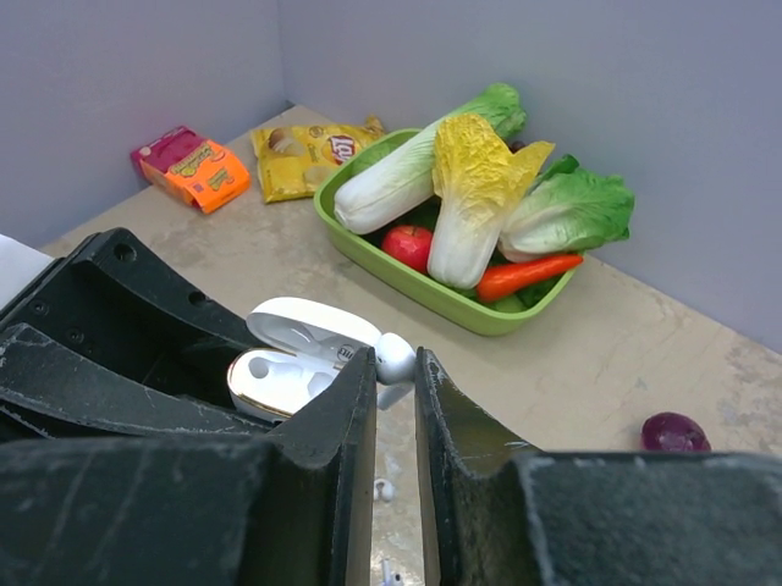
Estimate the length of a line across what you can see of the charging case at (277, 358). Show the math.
Physical size ≈ 5.0 cm
Edges: (233, 400), (335, 307)
Size in the image = sqrt((335 - 233)^2 + (400 - 307)^2) = 138 px
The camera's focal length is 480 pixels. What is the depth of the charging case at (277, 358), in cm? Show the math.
Depth = focal length * physical size / size in the image = 480 * 5.0 / 138 = 17.4 cm
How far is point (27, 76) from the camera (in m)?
0.587
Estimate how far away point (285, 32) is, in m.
0.859
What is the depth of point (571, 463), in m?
0.033
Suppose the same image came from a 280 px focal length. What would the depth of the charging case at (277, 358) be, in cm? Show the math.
Depth = focal length * physical size / size in the image = 280 * 5.0 / 138 = 10.1 cm
